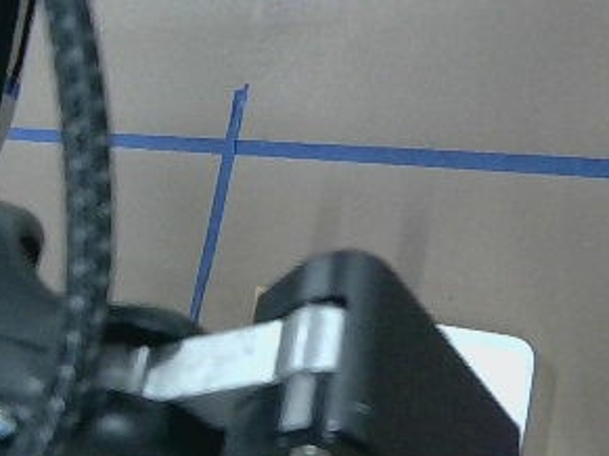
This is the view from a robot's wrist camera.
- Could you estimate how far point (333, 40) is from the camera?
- 59 centimetres
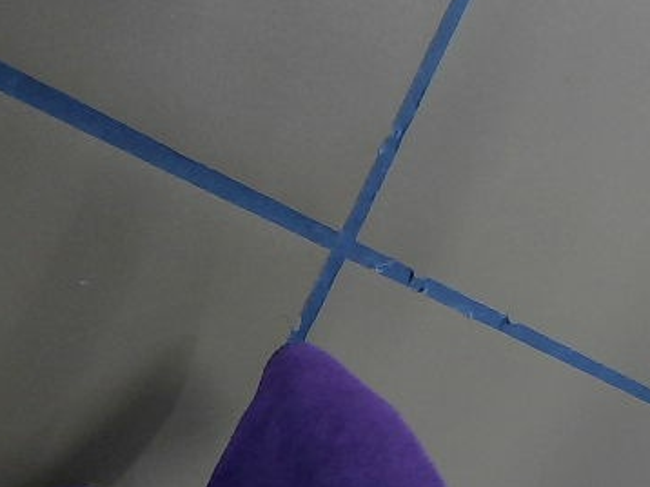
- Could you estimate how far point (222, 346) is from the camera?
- 40 centimetres
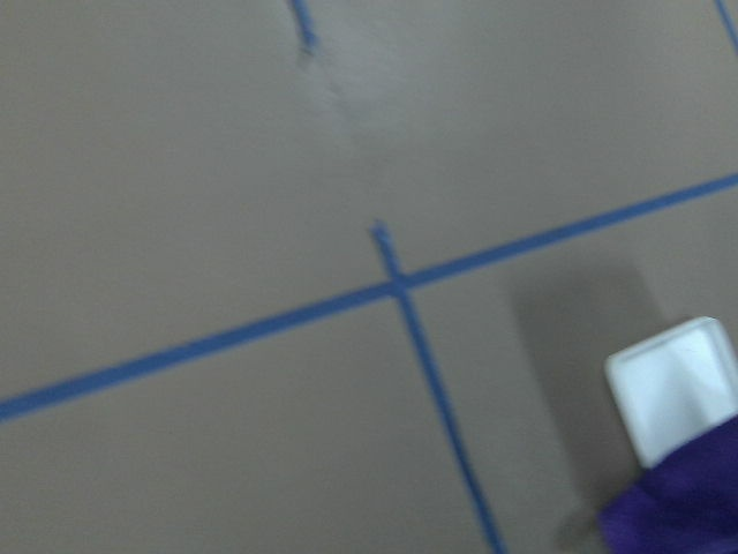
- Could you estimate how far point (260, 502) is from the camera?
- 29 centimetres
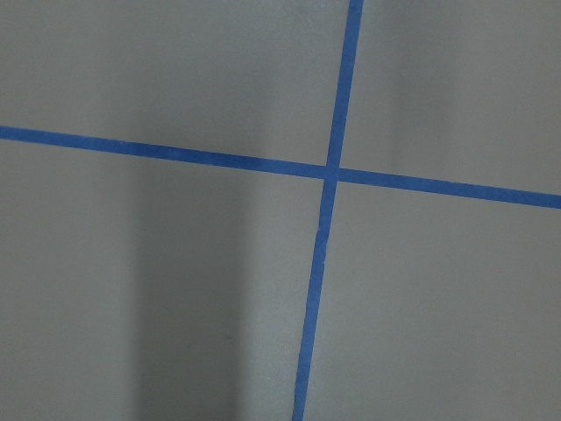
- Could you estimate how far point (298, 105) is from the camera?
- 30 centimetres
